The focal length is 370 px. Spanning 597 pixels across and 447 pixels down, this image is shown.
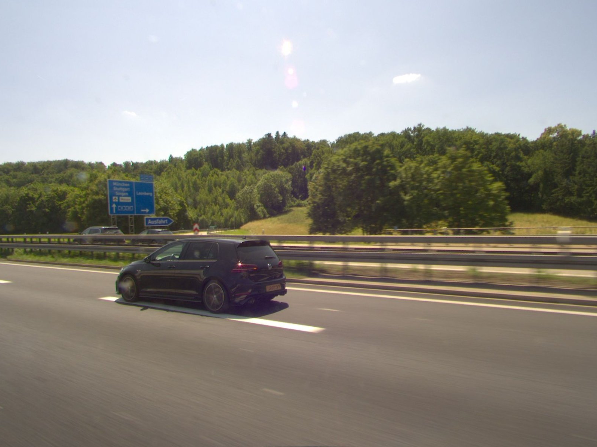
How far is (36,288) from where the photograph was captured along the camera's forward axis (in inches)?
411

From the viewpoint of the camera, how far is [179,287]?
7.58m

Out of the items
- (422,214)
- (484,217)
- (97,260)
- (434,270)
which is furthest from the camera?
(422,214)

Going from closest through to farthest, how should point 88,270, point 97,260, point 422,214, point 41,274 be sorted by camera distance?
point 41,274 → point 88,270 → point 97,260 → point 422,214

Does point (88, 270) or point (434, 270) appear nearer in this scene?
point (434, 270)

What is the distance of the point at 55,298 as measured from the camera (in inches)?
350

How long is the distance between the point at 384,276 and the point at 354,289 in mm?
1654

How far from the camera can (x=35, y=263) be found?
787 inches

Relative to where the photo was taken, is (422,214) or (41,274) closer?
(41,274)

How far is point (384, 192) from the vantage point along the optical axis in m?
32.2

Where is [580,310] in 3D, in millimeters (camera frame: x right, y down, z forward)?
(5557, 1655, 7018)

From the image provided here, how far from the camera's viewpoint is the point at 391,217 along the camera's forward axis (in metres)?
32.3

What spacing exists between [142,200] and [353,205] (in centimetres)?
2770

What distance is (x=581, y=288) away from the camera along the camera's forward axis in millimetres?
8786

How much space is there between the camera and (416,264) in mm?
10299

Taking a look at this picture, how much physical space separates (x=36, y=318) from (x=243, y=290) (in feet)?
12.2

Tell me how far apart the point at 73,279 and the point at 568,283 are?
14967mm

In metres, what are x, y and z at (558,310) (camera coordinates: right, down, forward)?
(5.18, 1.66, 7.12)

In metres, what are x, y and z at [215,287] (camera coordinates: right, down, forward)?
(-1.57, 1.16, 6.95)

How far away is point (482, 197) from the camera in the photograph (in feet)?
90.4

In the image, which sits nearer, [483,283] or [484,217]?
[483,283]

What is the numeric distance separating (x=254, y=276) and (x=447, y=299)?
465 cm

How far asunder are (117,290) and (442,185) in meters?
25.2
